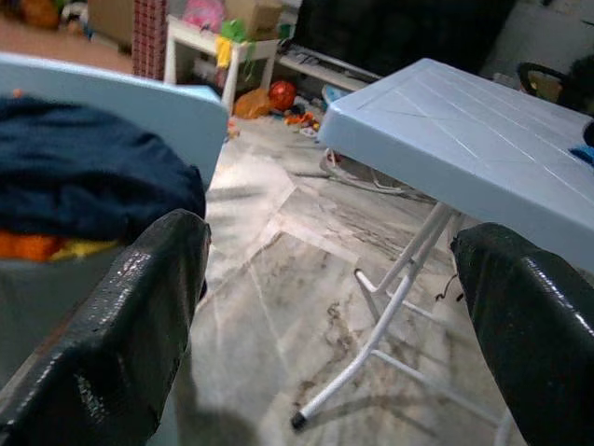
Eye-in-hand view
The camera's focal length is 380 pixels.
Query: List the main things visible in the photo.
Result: folding table, dark cloth, light blue container, scattered items, black screen
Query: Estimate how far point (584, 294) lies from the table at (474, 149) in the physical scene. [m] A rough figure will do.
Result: Approximately 0.42 m.
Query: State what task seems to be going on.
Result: possibly handling laundry
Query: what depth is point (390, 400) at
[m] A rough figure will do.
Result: It's about 0.95 m away.
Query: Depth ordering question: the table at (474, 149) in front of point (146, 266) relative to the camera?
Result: no
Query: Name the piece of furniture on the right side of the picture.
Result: white folding table
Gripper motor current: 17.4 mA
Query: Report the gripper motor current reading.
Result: 17.4 mA
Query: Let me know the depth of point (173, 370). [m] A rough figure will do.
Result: Looks like 0.08 m.
